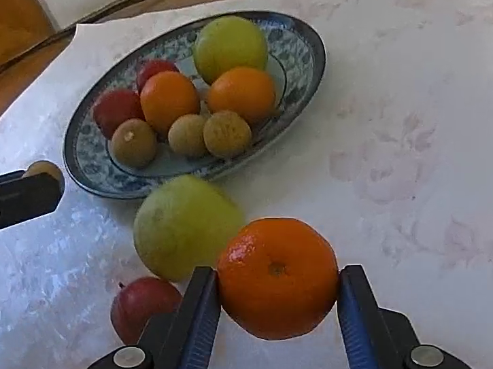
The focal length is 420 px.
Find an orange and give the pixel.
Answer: (278, 277)
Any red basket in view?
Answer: no
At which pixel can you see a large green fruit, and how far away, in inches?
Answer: (185, 227), 6.0 in
